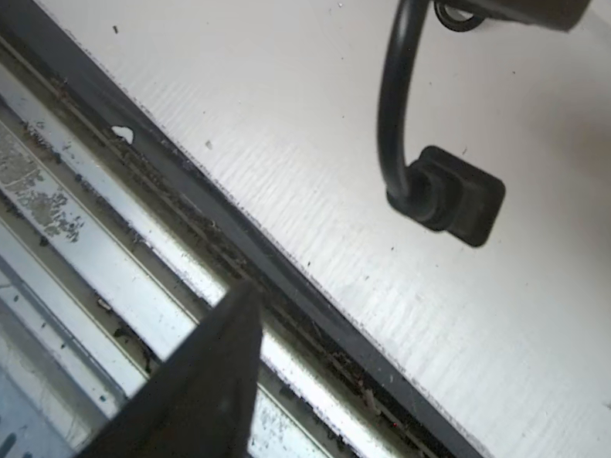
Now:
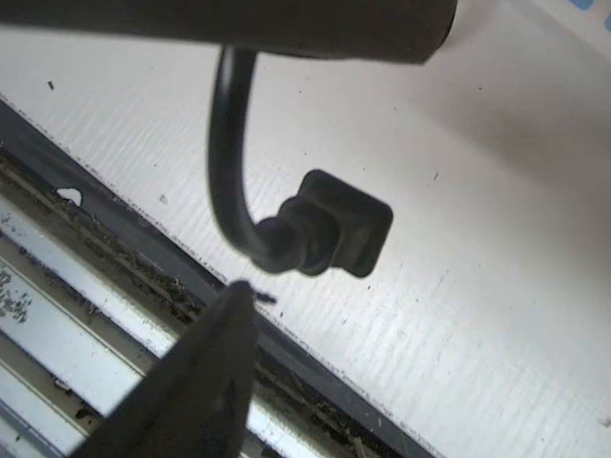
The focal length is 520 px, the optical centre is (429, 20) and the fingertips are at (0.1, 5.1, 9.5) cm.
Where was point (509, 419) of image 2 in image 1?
[516, 389]
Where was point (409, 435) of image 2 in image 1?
[419, 391]
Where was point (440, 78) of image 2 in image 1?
[479, 57]
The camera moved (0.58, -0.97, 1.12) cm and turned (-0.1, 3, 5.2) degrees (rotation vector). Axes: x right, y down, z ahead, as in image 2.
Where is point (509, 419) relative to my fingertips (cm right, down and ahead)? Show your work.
Match in image 1: (516, 389)
Lens distortion: small
Without the rotation = (516, 389) rotated by (0.1, -3, -5.2) degrees = (521, 376)
Parallax in y = 376 − 419 = -43 px
Pixels from centre = 376 − 20 = 356 px
Depth = (focal length × move down − pixels from centre × move ahead) / parallax = (520 × (-0.97) − 356 × 1.12) / (-43) = (-504.4 − 398.72) / (-43) = -903.12 / (-43) = 21.0 cm
Right of the camera ≈ 3.2 cm
Down from the camera ≈ 15.1 cm
From the fingertips = (right, down, depth) − fingertips = (3.2, 15.1, 21.0) − (0.1, 5.1, 9.5) = (3.1, 10.0, 11.5) cm
Would the fingertips close on that exact spot? no
